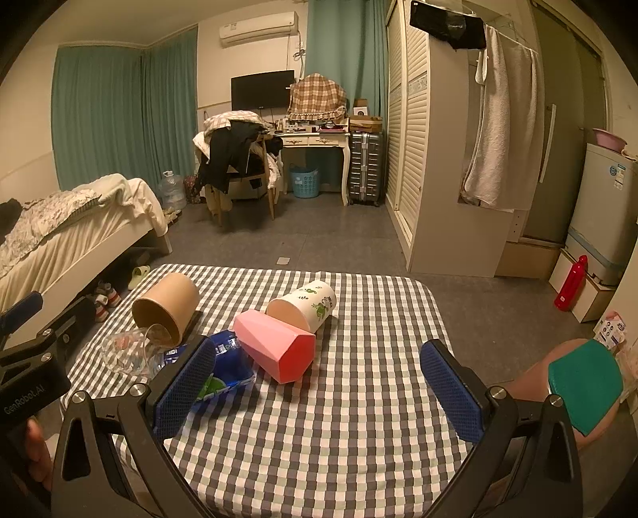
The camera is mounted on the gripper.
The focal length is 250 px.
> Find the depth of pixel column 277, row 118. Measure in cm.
226.2 centimetres
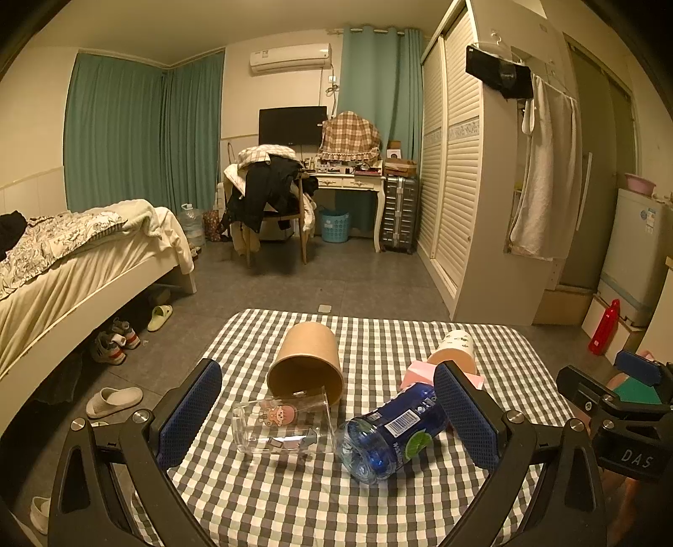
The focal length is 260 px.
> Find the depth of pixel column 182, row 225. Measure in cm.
230.5 centimetres
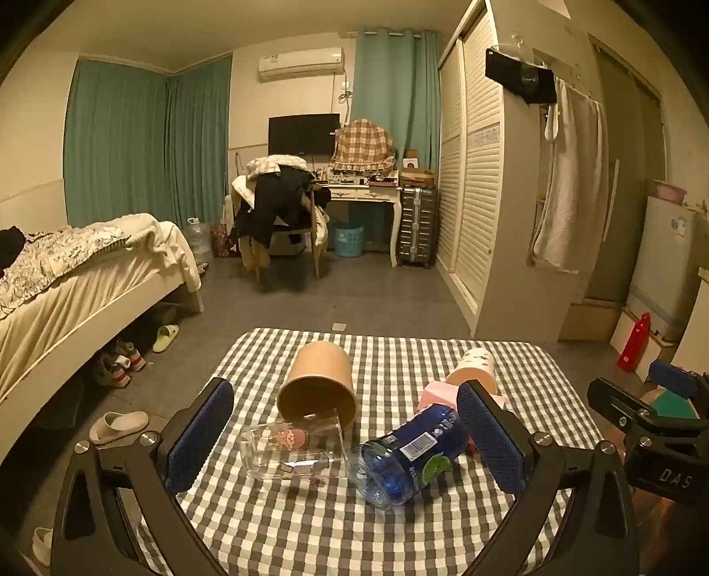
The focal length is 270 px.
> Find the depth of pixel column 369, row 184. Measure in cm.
212.5 centimetres
